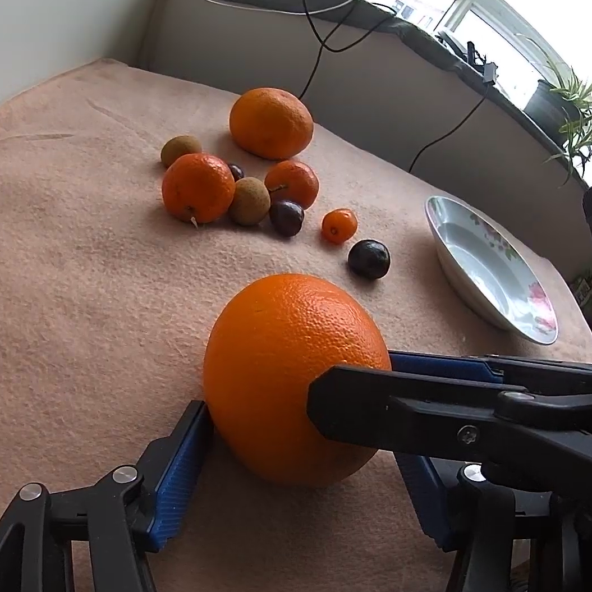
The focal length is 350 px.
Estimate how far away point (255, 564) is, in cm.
9.6
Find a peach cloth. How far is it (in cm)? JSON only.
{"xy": [38, 311], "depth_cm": 11.0}
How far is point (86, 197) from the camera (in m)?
0.16
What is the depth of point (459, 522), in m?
0.06
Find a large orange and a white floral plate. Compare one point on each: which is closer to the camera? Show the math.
Large orange: at (284, 329), depth ≈ 9.5 cm
White floral plate: at (481, 264), depth ≈ 32.3 cm
Depths: 9.5 < 32.3
Answer: large orange
